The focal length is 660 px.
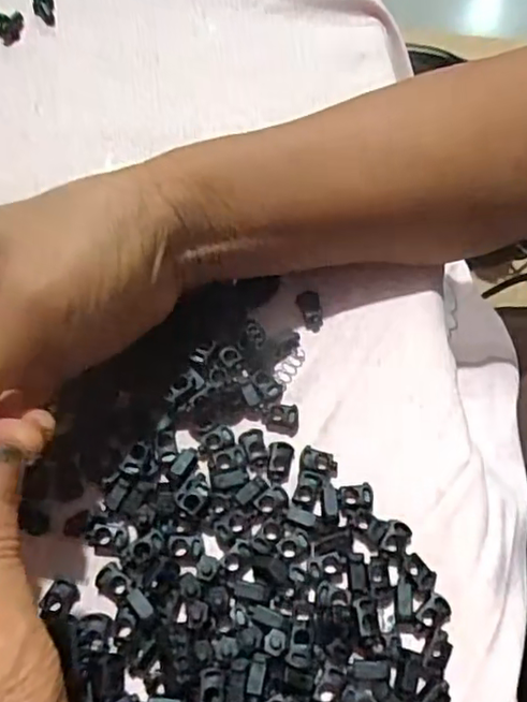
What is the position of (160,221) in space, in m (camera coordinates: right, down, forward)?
(-0.037, -0.047, 0.237)

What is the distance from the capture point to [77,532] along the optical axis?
0.869ft

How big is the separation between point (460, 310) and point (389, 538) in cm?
18.6

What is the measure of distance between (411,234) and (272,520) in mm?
137

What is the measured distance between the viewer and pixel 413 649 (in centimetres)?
25.1

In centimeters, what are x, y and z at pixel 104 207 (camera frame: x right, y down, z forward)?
(-5.5, -5.0, 22.9)

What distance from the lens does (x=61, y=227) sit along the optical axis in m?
0.221

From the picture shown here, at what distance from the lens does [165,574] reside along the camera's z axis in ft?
0.827

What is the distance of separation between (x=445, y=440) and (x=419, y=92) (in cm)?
15.2

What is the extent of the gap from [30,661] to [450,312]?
1.001 ft

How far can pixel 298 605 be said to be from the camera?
0.845 ft

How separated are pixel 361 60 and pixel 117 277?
22.0 cm

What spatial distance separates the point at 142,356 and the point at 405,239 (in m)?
0.128

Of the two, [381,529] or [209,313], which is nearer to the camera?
[381,529]

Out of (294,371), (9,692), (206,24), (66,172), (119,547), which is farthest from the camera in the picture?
(206,24)

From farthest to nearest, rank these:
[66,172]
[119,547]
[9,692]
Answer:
[66,172]
[119,547]
[9,692]

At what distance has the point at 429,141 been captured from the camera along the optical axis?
27.2 centimetres

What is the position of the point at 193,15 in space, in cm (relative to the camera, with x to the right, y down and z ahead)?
(-4.1, -19.5, 37.7)

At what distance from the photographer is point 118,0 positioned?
38.6 cm

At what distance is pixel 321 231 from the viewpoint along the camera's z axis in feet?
0.898

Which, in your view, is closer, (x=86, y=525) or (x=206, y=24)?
(x=86, y=525)

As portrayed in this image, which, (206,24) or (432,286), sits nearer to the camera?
(432,286)

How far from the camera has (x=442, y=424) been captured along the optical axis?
11.11 inches
